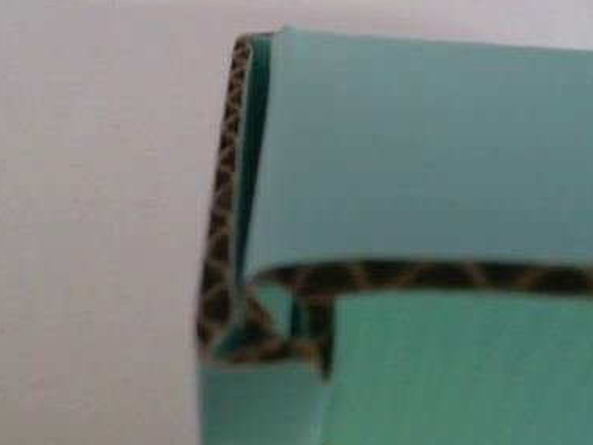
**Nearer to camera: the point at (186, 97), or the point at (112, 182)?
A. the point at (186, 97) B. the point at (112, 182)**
B. the point at (112, 182)

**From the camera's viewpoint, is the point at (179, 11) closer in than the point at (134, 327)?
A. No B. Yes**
A. No

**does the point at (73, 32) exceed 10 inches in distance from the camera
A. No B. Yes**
A. No

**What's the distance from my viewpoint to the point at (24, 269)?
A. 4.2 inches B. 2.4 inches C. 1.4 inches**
A. 4.2 inches

